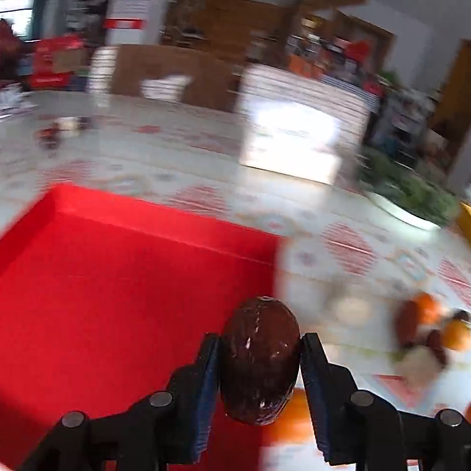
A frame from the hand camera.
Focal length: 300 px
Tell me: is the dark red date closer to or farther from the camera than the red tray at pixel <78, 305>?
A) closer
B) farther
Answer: A
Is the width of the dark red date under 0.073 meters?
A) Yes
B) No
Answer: A
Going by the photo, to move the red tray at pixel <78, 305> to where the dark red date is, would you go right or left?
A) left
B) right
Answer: B
